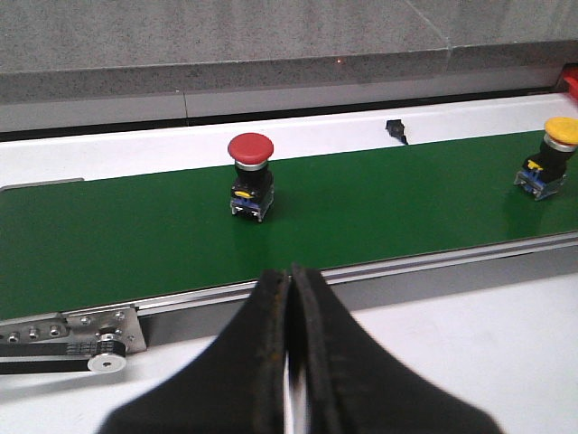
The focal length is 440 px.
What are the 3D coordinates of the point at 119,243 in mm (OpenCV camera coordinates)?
(-146, 40, 382)

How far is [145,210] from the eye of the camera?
41.3 centimetres

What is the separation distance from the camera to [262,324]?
0.286 feet

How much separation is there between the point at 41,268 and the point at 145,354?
112 mm

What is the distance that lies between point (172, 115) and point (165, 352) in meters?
0.348

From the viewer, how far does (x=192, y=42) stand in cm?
60.8

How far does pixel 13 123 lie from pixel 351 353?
0.641 metres

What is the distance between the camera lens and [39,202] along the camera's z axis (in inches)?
16.37

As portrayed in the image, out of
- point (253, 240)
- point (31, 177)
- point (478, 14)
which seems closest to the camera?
point (253, 240)

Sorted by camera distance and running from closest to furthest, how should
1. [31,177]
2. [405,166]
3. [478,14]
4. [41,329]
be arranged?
[41,329] < [405,166] < [31,177] < [478,14]

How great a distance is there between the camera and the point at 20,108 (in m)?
0.570

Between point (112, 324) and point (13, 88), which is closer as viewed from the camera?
point (112, 324)

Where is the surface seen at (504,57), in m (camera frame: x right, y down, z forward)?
(0.312, -0.203, 0.650)

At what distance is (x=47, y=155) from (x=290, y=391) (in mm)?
558

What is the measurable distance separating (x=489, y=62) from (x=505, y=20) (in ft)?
0.324

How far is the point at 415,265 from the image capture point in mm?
388

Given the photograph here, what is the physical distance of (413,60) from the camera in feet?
2.040

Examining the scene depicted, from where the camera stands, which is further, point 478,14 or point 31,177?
point 478,14

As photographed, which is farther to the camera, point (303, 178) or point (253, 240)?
point (303, 178)

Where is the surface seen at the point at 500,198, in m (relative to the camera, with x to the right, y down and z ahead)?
(0.206, 0.001, 0.435)

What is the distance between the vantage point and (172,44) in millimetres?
599

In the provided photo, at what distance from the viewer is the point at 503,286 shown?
44.4 cm

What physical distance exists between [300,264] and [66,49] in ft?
1.433
